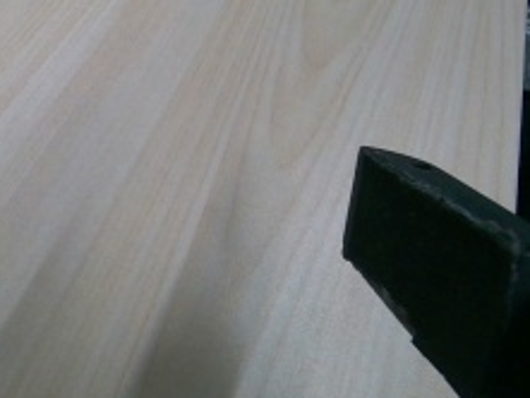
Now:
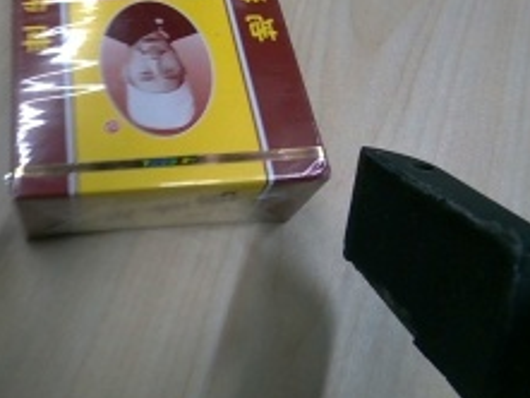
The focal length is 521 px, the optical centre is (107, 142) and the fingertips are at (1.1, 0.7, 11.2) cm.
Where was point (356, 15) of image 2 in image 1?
[307, 43]
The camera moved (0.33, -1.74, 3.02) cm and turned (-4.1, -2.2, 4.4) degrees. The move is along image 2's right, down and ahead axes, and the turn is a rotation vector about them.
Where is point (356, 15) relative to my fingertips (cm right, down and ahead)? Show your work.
Match in image 1: (307, 43)
Lens distortion: small
With the camera's turn undone = (307, 43) rotated by (4.1, 2.2, -4.4) degrees = (324, -15)
Parallax in x = 324 - 356 = -32 px
Pixels from centre = 324 - 107 = 217 px
Depth = (focal length * move right - pixels from centre * move ahead) / parallax = (521 * 0.33 - 217 * 3.02) / (-32) = (171.93 - 655.34) / (-32) = -483.41 / (-32) = 15.1 cm
Right of the camera = (x - centre x) * depth / focal length = (356 - 107) * 15.1 / 521 = 7.2 cm
Down from the camera = (y - centre y) * depth / focal length = (15 - 142) * 15.1 / 521 = -3.7 cm
From the fingertips = (right, down, depth) - fingertips = (7.2, -3.7, 15.1) - (1.1, 0.7, 11.2) = (6.1, -4.4, 3.9) cm
Would closing now pinch that exact spot? no
